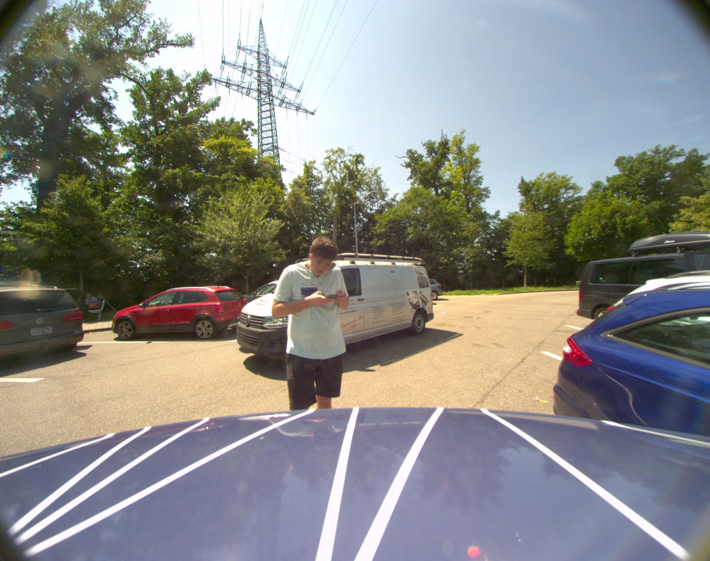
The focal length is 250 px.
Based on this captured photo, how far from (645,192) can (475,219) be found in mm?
39446

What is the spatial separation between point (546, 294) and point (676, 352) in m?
24.1

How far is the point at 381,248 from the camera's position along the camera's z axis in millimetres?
26304

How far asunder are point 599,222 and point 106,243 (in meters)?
39.2

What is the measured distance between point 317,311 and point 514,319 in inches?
386

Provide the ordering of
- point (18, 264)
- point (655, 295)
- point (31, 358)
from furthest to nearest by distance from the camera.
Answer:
point (18, 264) → point (31, 358) → point (655, 295)

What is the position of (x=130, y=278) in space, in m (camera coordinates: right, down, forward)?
(-17.12, -0.33, 18.90)

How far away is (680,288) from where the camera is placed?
10.4ft

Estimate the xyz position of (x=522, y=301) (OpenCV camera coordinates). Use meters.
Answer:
(10.49, 1.16, 15.75)

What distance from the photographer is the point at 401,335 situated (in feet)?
24.0

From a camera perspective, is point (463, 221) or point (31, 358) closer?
point (31, 358)

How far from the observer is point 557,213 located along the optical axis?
39124mm

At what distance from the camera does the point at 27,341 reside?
196 inches

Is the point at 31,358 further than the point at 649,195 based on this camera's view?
No

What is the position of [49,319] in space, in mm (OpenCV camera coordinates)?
(-6566, 769, 5328)

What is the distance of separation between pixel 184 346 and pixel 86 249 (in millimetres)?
10002

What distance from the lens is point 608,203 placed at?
1007 inches

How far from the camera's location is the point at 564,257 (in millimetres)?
38232

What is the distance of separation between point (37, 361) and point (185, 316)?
3.08m

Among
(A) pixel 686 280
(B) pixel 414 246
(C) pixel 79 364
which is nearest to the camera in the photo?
(A) pixel 686 280

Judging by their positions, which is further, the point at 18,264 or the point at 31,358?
the point at 18,264

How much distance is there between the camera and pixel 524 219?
87.2 ft

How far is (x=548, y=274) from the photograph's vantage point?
35614 millimetres
